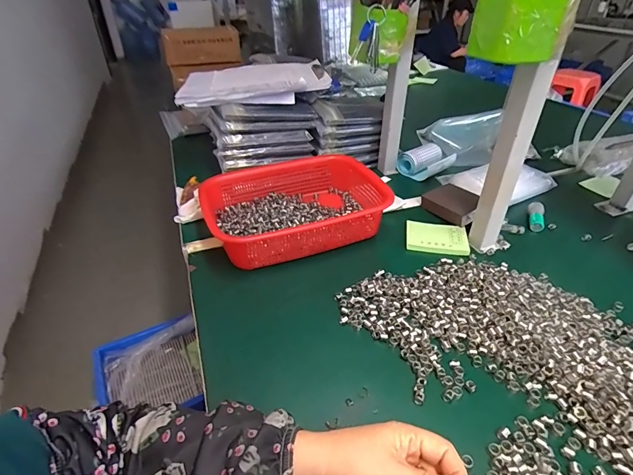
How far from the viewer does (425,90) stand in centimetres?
178.8

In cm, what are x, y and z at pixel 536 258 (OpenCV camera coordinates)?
(35.8, 3.5, 59.8)

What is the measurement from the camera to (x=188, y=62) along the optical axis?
57.19 inches

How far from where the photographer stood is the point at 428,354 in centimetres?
41.8

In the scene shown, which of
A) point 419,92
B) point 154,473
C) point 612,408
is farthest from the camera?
point 419,92

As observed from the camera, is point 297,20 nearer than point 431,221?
No

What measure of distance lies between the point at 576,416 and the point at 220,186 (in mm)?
574

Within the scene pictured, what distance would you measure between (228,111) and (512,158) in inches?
19.50

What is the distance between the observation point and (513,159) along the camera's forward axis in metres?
0.50

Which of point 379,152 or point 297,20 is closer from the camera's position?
point 379,152

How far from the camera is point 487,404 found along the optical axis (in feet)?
1.24

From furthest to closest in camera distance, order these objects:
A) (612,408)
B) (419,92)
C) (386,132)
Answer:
(419,92), (386,132), (612,408)

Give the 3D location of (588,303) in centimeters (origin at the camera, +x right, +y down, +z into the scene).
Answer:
(35.4, 8.6, 47.7)

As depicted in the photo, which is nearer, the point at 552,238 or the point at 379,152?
the point at 552,238

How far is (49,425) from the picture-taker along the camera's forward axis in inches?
10.48

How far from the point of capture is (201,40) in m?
1.38

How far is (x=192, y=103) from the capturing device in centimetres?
71.8

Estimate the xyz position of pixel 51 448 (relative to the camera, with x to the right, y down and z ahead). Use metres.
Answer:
(-0.186, 0.149, 0.258)

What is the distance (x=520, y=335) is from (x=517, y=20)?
0.34m

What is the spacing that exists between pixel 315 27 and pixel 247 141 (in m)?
1.77

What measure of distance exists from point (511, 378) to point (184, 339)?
1.01 m

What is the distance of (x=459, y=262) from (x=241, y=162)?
452 millimetres

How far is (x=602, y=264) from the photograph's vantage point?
0.58m
